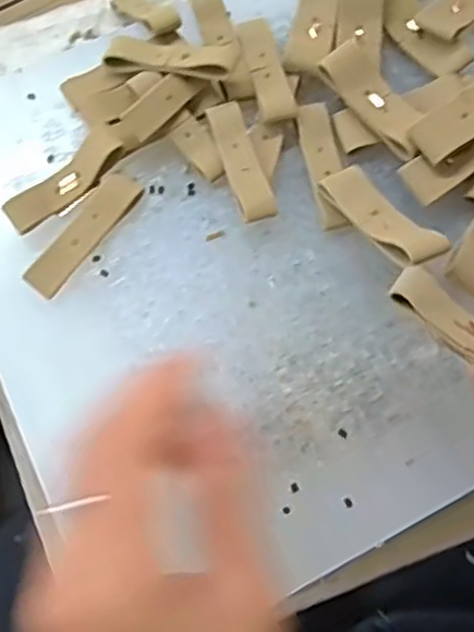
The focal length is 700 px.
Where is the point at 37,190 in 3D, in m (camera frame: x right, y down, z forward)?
(-0.087, -0.055, 0.300)

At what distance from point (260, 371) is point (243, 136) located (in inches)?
4.09

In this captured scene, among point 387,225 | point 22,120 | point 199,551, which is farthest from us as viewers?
point 22,120

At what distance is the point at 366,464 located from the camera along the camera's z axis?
28.8 centimetres

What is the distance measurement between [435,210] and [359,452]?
0.363 ft

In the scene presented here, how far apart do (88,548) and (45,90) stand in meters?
0.215

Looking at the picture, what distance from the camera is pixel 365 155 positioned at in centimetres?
31.8

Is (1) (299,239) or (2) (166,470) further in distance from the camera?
(1) (299,239)

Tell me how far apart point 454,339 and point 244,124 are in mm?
134

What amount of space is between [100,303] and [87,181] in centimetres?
5.5

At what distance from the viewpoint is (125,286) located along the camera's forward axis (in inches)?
11.85

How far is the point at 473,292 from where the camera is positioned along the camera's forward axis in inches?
11.79

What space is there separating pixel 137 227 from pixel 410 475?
152 mm

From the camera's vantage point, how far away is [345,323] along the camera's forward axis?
0.302m

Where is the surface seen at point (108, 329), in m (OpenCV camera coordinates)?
(-0.054, 0.005, 0.296)

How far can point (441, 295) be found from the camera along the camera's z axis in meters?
0.260

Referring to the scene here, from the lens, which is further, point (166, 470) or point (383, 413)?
point (383, 413)

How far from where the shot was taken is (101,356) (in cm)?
29.3

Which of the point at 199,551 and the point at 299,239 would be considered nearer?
the point at 199,551

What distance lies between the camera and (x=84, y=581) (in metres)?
0.199

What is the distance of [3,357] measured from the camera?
0.291 m

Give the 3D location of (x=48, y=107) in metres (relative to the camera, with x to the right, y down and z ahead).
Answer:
(-0.089, -0.099, 0.320)

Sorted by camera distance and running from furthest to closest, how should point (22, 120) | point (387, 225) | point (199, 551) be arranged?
1. point (22, 120)
2. point (387, 225)
3. point (199, 551)
